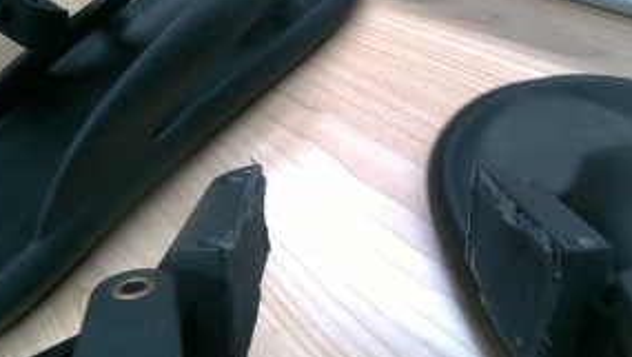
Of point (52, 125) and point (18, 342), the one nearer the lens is point (18, 342).
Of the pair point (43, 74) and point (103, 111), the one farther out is point (43, 74).
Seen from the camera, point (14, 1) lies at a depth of 7.3 in.
